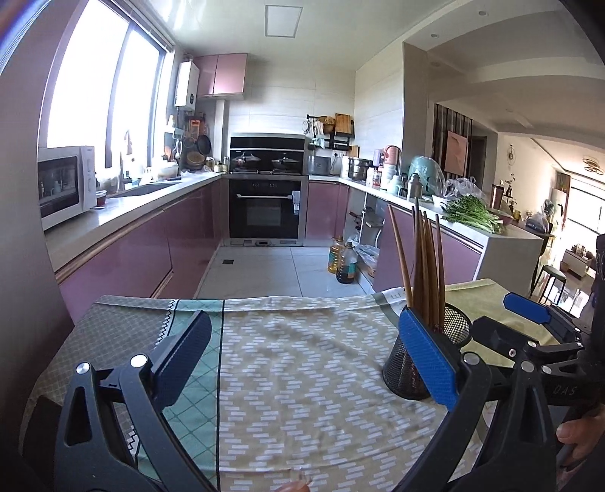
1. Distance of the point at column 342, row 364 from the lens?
~1 foot
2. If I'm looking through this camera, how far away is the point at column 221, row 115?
~8 feet
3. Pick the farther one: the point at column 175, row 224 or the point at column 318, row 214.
the point at column 318, row 214
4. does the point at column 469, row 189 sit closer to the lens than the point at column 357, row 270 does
yes
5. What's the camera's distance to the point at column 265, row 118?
~8 feet
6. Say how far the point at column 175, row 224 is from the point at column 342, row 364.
~4 feet
